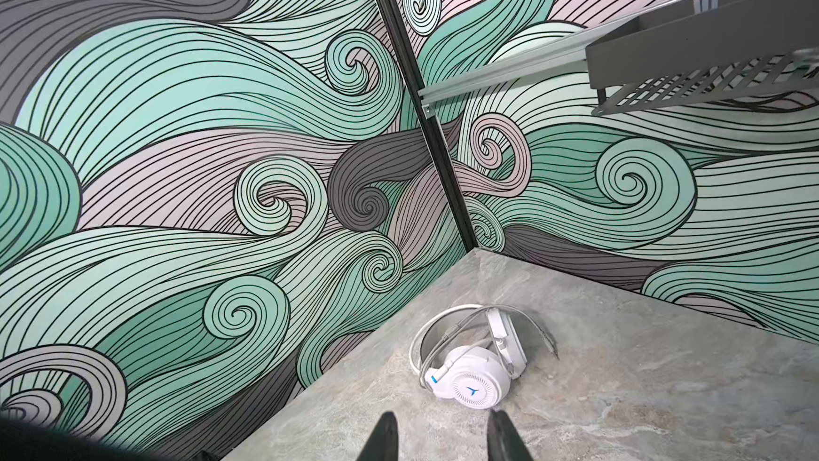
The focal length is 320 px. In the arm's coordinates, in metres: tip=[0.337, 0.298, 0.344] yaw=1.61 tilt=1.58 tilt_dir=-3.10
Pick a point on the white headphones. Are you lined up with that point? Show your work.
White headphones: pixel (474, 376)
Going straight down, the gripper lands: below the image
Gap right in the image ≈ -0.037 m
Gap up in the image ≈ 0.257 m
Image right, in the arm's axes = (cos(yaw), sin(yaw)) = (cos(1.61), sin(1.61)) = (-0.039, 0.999)
Image up, in the arm's axes = (-sin(yaw), cos(yaw)) = (-0.999, -0.039)
Move = gap right × image right + gap up × image up = -0.037 × (-0.039, 0.999) + 0.257 × (-0.999, -0.039) = (-0.255, -0.047) m
Target = tip + move = (0.337, 0.298) + (-0.255, -0.047) = (0.082, 0.251) m
Distance to move = √((-0.255)² + (-0.047)²) = 0.259 m
Lined up (within 0.02 m)? 0.259 ≥ 0.02, so no
